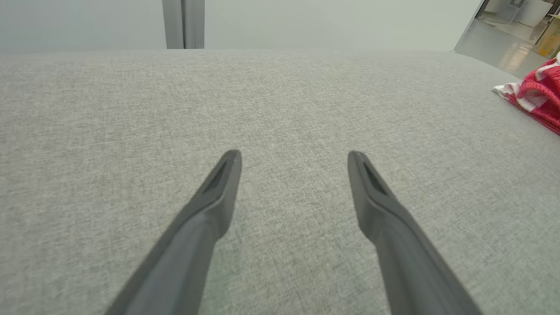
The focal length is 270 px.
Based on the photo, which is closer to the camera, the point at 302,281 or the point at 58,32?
the point at 302,281

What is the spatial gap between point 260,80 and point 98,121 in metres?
0.126

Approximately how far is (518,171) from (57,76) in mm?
354

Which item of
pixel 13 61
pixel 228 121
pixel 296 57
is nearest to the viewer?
pixel 228 121

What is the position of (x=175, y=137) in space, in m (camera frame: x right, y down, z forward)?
(-0.060, -0.012, 0.154)

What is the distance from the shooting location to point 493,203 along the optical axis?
0.535 feet

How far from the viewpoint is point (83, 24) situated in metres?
0.439

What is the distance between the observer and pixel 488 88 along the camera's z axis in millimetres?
335

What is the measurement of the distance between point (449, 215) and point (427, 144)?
0.067 metres

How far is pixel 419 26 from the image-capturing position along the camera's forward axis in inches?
32.11

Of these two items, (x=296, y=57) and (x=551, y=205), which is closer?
(x=551, y=205)

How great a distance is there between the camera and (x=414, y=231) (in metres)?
0.069

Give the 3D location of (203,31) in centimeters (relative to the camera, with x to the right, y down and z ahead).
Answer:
(-15.9, -26.3, 53.9)

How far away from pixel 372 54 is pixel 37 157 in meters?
0.374

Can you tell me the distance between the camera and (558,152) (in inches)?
9.44

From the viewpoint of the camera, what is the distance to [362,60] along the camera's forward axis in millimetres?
328

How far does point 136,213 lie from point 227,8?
0.530m

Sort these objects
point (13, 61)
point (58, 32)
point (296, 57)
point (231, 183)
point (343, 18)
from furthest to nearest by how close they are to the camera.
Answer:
point (343, 18) > point (58, 32) > point (296, 57) > point (13, 61) > point (231, 183)

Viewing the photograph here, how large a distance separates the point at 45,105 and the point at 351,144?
7.64 inches

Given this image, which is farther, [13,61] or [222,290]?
[13,61]

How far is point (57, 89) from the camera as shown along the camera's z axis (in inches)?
6.74

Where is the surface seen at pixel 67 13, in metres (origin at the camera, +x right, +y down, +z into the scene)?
(-0.353, -0.239, 0.418)

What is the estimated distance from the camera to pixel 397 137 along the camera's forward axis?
0.195 m
